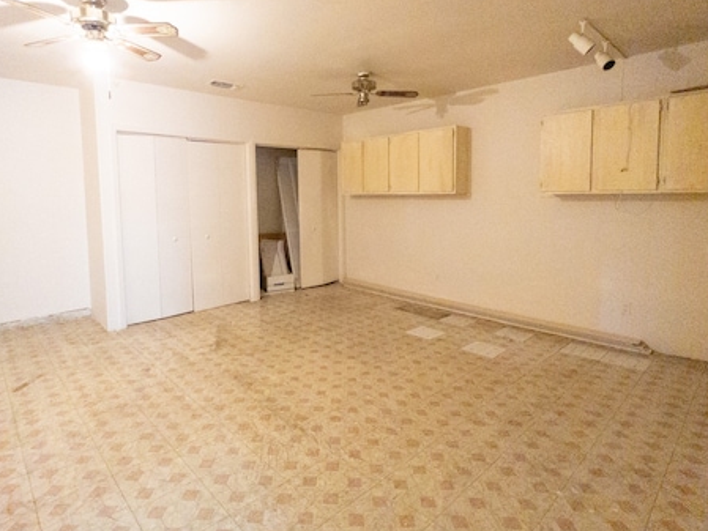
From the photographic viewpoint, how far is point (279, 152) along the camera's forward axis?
22.5 ft

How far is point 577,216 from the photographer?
423 centimetres

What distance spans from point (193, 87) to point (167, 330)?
3027 millimetres

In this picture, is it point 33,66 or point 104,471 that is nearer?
point 104,471

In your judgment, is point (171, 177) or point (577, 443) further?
point (171, 177)

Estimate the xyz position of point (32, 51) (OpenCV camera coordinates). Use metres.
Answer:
(-3.00, -2.00, 3.08)

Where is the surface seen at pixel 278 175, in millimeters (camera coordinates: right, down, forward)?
(-1349, -1617, 6345)

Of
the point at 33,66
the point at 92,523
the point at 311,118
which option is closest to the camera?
the point at 92,523

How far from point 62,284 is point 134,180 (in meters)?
1.70

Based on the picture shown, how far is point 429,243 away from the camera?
18.4ft

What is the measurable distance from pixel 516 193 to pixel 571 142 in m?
0.91

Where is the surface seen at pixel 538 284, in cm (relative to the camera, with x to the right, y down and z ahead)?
(216, 17, 464)

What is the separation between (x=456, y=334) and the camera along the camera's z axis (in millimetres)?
4434

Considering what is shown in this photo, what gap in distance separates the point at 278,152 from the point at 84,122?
10.6 ft

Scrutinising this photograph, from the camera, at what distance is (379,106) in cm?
569

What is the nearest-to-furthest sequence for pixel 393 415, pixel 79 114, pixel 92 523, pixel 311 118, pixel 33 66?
pixel 92 523 < pixel 393 415 < pixel 33 66 < pixel 79 114 < pixel 311 118

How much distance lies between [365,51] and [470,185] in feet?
7.97

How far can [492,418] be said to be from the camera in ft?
9.37

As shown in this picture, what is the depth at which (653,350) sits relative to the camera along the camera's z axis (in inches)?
157

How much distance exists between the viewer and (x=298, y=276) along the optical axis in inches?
253

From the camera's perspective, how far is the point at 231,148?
5.16 metres

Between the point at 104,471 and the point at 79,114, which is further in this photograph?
the point at 79,114

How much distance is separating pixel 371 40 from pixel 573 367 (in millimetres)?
3428
